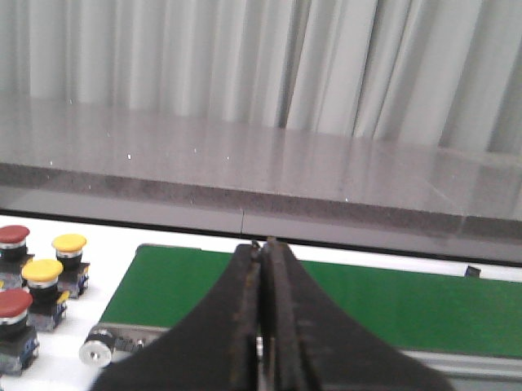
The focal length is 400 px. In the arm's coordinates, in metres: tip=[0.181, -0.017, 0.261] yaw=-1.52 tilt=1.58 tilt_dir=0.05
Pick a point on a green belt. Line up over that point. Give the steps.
Green belt: at (391, 301)
Spot straight below the gripper: below the image
Offset right in the image ~ 0.185 m
Offset up in the image ~ 0.281 m
Image right, in the arm's axes = (cos(yaw), sin(yaw)) = (cos(-1.52), sin(-1.52)) = (0.051, -0.999)
Image up, in the arm's axes = (-sin(yaw), cos(yaw)) = (0.999, 0.051)
Move = offset right * image right + offset up * image up = 0.185 * (0.051, -0.999) + 0.281 * (0.999, 0.051) = (0.290, -0.170) m
Target = tip + move = (0.181, -0.017) + (0.290, -0.170) = (0.471, -0.187) m
Length of the move = sqrt(0.290**2 + (-0.170)**2) = 0.336 m
Lined up to begin with (within 0.02 m)? 0.336 >= 0.02, so no
